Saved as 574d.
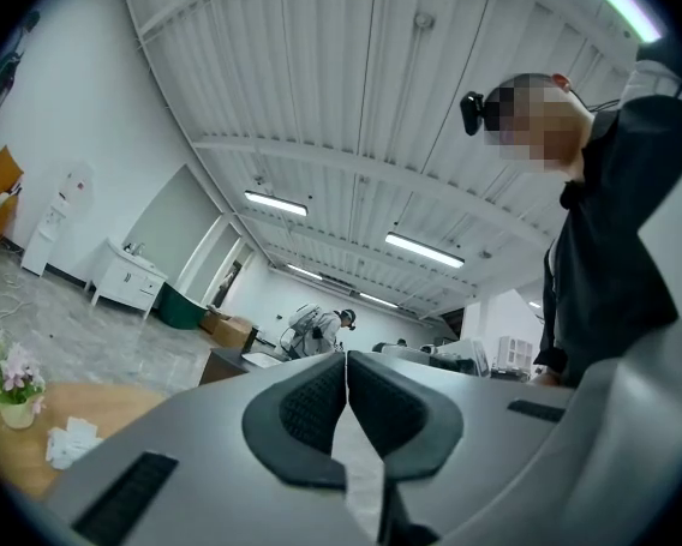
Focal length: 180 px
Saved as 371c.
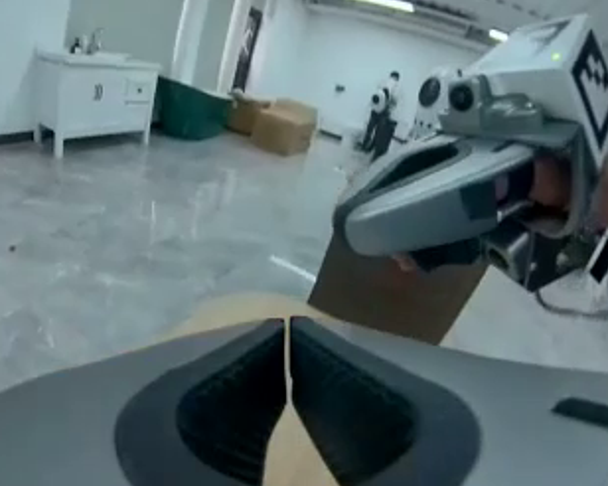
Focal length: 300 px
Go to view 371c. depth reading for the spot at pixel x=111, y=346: 0.96 metres.
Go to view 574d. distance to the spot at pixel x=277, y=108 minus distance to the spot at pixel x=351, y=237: -1.94 metres.
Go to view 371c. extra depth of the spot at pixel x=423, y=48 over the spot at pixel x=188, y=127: 1.15 metres.
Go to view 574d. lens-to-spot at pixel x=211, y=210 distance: 3.37 metres.
